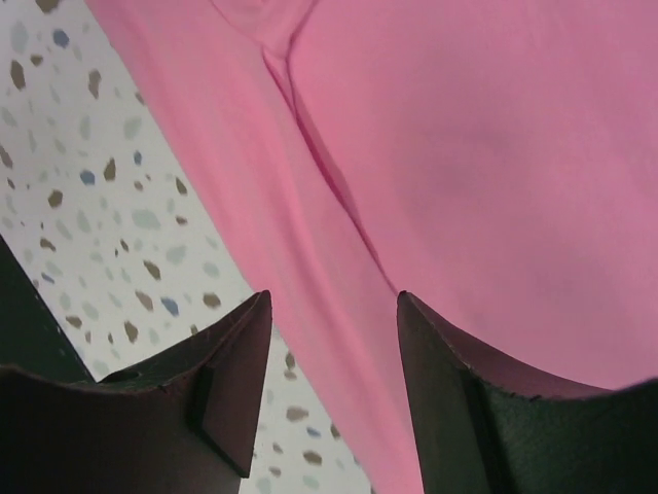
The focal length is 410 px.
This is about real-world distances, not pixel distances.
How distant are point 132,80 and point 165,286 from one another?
0.15 metres

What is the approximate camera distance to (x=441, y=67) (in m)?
0.21

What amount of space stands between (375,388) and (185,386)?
0.23 meters

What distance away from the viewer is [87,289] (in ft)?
1.16

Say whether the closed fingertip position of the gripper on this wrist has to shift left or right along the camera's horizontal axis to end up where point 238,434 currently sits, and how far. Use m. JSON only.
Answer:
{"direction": "left", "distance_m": 0.023}

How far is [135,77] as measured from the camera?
27.8 cm

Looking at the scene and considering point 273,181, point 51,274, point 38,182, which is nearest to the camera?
point 273,181

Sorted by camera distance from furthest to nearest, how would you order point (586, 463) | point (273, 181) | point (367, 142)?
point (273, 181), point (367, 142), point (586, 463)

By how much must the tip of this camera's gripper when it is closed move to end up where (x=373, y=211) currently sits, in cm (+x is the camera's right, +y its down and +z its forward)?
(2.3, -4.3, 9.6)

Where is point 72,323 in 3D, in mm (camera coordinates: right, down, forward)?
(-247, 65, 373)

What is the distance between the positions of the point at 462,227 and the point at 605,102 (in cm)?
9.0

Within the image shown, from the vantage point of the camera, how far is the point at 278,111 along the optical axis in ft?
0.81

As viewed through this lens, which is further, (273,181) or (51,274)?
(51,274)

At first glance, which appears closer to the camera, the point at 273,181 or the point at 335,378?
the point at 273,181

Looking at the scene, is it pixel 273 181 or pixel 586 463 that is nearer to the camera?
pixel 586 463

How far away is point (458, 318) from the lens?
0.802ft

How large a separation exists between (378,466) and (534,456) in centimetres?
27.3

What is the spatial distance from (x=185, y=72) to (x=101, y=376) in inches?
11.38

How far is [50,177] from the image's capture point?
1.090ft

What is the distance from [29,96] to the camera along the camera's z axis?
0.32m

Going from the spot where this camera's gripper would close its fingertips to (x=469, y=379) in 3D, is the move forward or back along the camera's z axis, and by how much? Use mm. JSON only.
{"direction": "back", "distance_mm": 76}

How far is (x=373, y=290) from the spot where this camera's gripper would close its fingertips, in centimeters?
11.2

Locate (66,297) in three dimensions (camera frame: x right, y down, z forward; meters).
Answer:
(-0.248, 0.041, 0.366)

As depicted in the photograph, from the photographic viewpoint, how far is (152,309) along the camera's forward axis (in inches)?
13.06

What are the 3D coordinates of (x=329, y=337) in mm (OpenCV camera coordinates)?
(-5, 58, 279)

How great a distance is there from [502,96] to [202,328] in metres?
0.26

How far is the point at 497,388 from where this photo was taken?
0.207 feet
